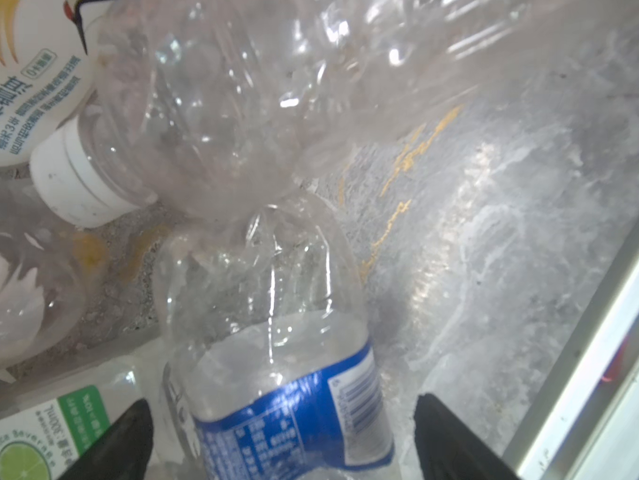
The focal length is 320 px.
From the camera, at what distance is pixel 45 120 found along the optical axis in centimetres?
10.9

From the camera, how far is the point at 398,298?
13.0 centimetres

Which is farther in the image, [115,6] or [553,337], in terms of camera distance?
[553,337]

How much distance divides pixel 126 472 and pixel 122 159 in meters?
0.074

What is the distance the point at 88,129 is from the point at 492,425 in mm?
173

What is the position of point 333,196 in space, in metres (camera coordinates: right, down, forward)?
(0.005, -0.016, 0.124)

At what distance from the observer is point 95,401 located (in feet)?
0.321

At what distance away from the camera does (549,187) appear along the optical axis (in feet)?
0.402

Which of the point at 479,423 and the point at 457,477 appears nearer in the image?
the point at 457,477

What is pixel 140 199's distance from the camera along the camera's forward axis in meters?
0.090

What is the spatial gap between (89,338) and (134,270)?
0.040m

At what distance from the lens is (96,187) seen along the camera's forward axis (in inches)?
3.29

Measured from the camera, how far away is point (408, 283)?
12.9cm

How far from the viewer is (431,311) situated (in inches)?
5.13

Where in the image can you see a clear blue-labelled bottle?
(296, 431)

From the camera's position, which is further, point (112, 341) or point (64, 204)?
point (112, 341)

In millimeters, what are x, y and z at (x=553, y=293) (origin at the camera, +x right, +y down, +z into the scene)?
(86, 18, 128)

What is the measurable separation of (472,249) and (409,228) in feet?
0.079
